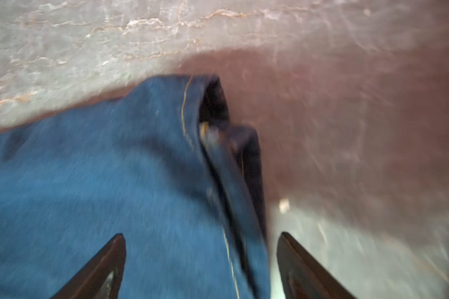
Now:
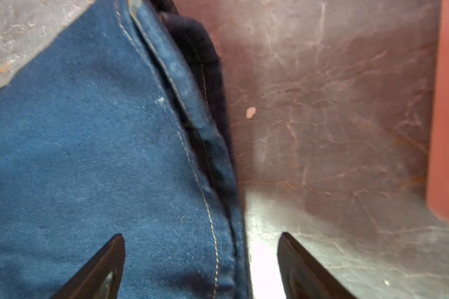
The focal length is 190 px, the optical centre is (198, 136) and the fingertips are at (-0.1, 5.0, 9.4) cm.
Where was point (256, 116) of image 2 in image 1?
[290, 210]
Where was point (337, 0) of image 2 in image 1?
[376, 122]
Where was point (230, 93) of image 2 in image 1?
[266, 183]
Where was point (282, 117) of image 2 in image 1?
[314, 216]
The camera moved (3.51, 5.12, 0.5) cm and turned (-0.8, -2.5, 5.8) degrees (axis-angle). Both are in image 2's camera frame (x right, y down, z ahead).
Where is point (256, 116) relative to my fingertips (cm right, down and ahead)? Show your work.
In image 1: (290, 210)
Lens distortion: small
Without the rotation = (290, 210) rotated by (0.8, 2.5, -5.8) degrees = (307, 198)
Parallax in y = 198 - 116 = 82 px
Pixels from centre = 198 - 136 = 62 px
Depth = (focal length * move down - pixels from centre * move ahead) / parallax = (190 * 5.12 - 62 * 0.5) / 82 = (972.8 - 31) / 82 = 941.8 / 82 = 11.5 cm
Right of the camera = (x - centre x) * depth / focal length = (256 - 198) * 11.5 / 190 = 3.5 cm
Down from the camera = (y - centre y) * depth / focal length = (116 - 136) * 11.5 / 190 = -1.2 cm
From the fingertips = (right, down, depth) - fingertips = (3.5, -1.2, 11.5) - (-0.1, 5.0, 9.4) = (3.6, -6.2, 2.1) cm
Would closing now pinch that exact spot? no
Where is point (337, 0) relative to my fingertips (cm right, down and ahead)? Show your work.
In image 1: (376, 122)
Lens distortion: small
Without the rotation = (376, 122) rotated by (0.8, 2.5, -5.8) degrees = (390, 99)
Parallax in y = 99 - 0 = 99 px
Pixels from centre = 99 - 136 = -37 px
Depth = (focal length * move down - pixels from centre * move ahead) / parallax = (190 * 5.12 - (-37) * 0.5) / 99 = (972.8 - (-18.5)) / 99 = 991.3 / 99 = 10.0 cm
Right of the camera: about 7.3 cm
Down from the camera: about -6.7 cm
From the fingertips = (right, down, depth) - fingertips = (7.3, -6.7, 10.0) - (-0.1, 5.0, 9.4) = (7.4, -11.7, 0.6) cm
Would closing now pinch that exact spot? no
